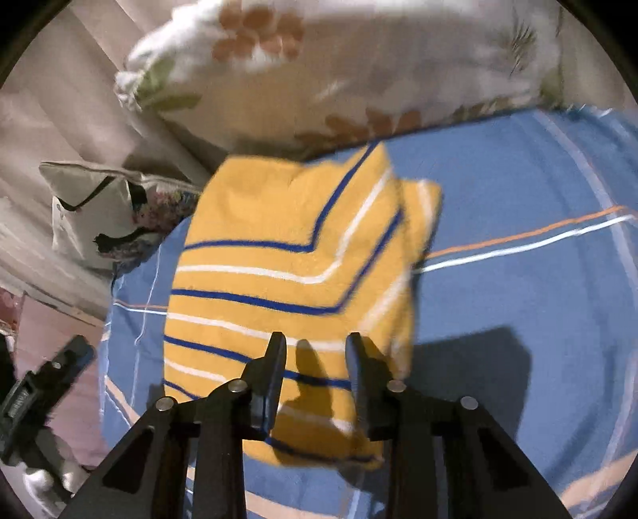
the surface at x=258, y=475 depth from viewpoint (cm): 15.5
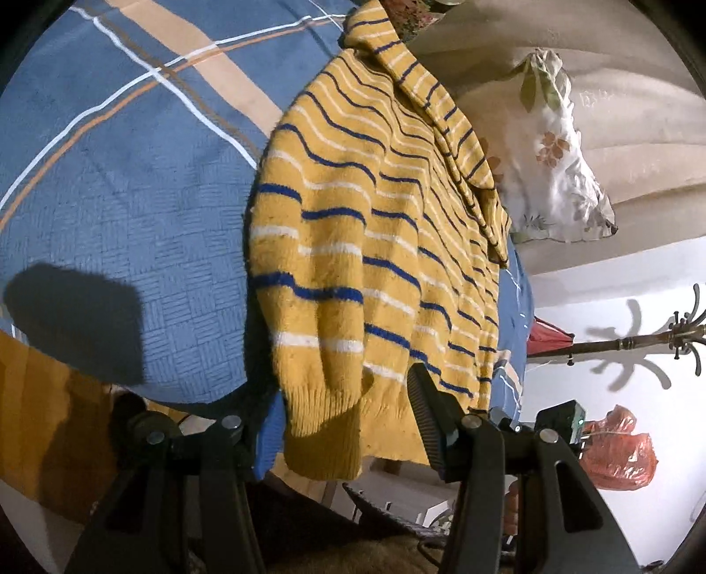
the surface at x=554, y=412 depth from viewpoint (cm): 27.5
